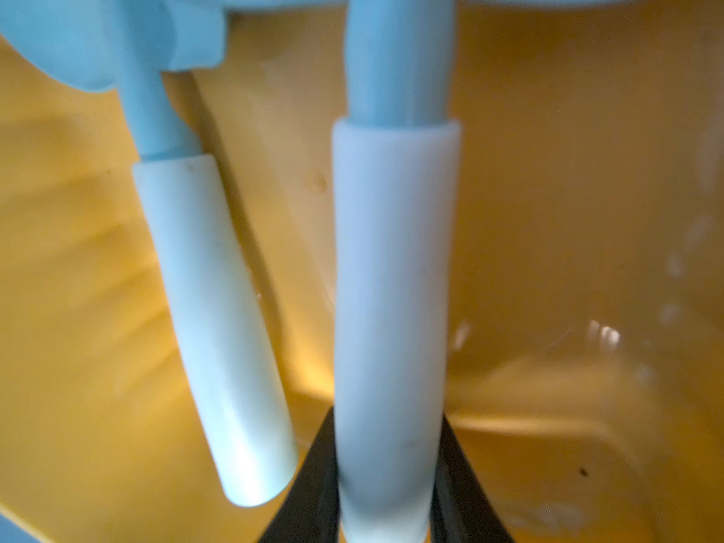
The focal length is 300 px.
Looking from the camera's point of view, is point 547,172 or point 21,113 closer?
point 547,172

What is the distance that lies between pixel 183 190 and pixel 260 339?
4.3 centimetres

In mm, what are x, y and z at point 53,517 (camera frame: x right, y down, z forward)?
(-84, 63, 90)

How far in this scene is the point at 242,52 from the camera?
67 mm

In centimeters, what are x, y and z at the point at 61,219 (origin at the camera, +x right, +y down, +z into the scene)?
(-8.3, -1.3, 8.7)

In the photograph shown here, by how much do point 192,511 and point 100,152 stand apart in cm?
10.7

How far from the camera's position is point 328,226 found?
80 millimetres

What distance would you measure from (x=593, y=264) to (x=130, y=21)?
107 mm

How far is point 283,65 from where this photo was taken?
0.064 meters

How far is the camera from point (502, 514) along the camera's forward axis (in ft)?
0.287

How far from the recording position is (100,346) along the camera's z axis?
9.7cm

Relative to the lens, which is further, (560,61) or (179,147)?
(179,147)

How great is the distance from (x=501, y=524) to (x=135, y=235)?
4.80 inches

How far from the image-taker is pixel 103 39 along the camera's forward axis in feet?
0.234

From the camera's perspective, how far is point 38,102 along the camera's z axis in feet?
0.263

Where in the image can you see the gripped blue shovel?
(389,282)

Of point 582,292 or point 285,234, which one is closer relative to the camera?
point 582,292

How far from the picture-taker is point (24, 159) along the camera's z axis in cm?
8.0
